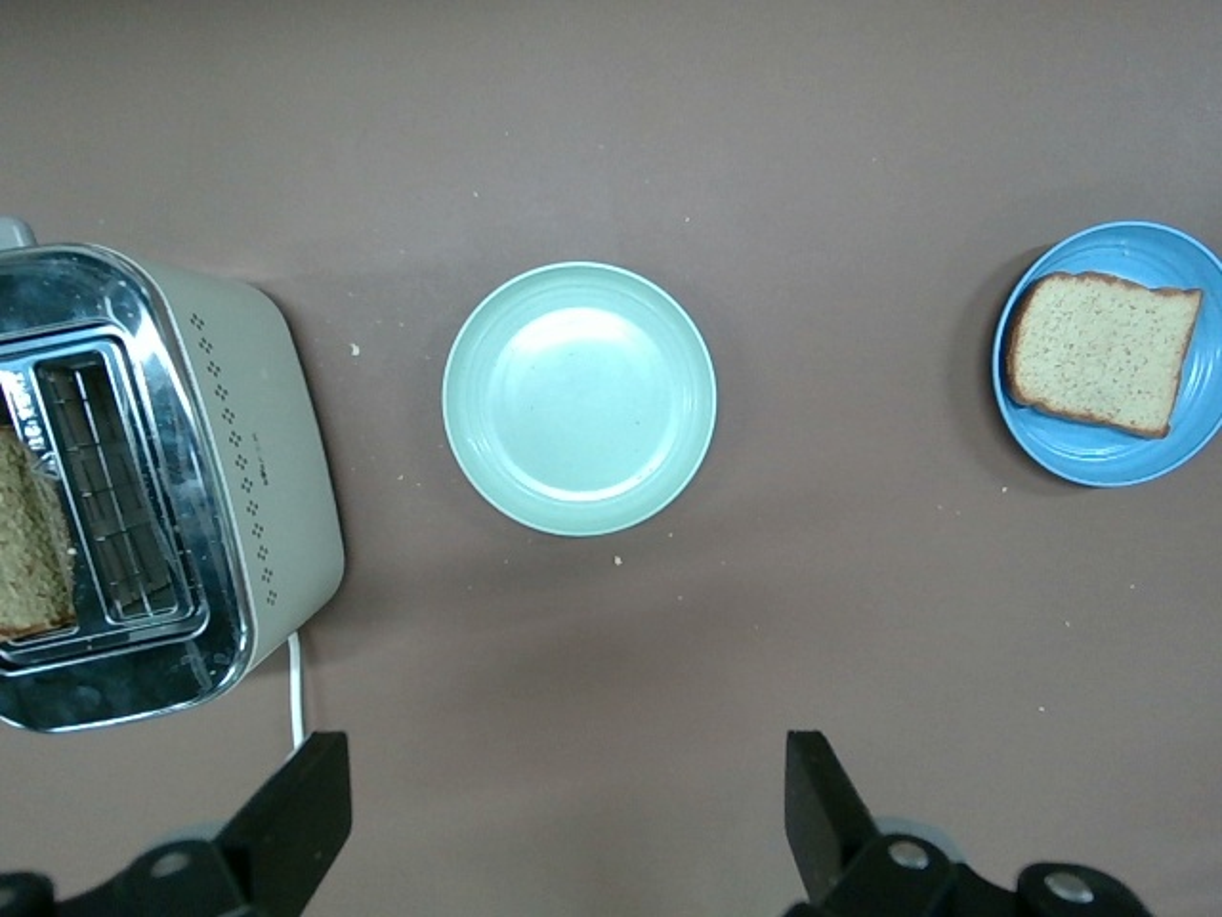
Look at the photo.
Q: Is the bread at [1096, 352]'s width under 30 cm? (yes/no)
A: yes
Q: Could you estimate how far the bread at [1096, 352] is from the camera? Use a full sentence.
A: The z-distance from the camera to the bread at [1096, 352] is 55.0 cm.
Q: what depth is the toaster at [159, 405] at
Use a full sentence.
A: The depth of the toaster at [159, 405] is 37.0 cm.
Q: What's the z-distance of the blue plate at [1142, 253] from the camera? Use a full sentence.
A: The blue plate at [1142, 253] is at a depth of 55.8 cm.
